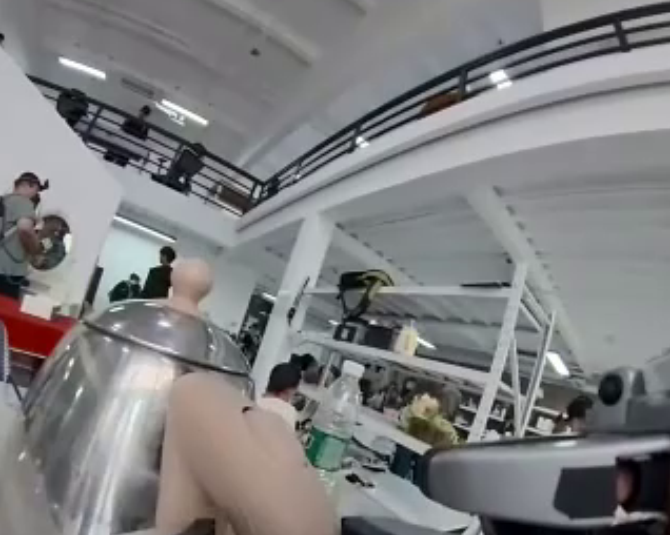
point (266,144) farther than point (285,295) by	3.55 m
sensor-to-point (62,173) distance	2.58 m
more distant of point (224,135) / point (167,205)	point (224,135)
distance between point (62,173) and point (411,426)	3.75 m
point (563,340) camera depth	4.17 m
measured distance point (285,295) to point (224,135)	6.14 m
measured depth of point (411,426)	1.56 m
